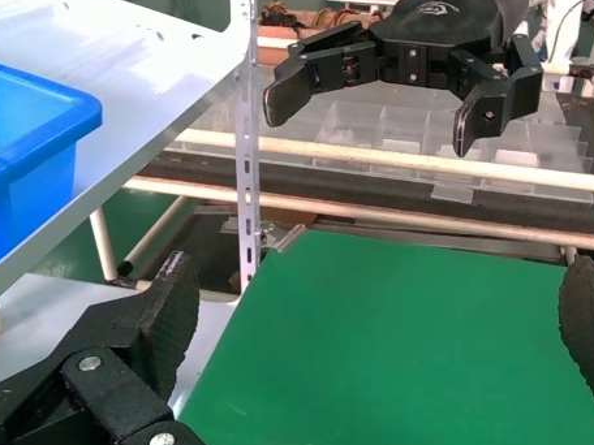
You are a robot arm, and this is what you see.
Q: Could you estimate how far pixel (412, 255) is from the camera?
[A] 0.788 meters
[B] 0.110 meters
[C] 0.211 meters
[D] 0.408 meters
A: [A]
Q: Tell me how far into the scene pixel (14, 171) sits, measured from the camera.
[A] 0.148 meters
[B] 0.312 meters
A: [B]
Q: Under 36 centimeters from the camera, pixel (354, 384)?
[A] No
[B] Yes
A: [A]
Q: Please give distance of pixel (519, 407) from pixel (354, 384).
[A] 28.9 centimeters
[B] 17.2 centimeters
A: [B]
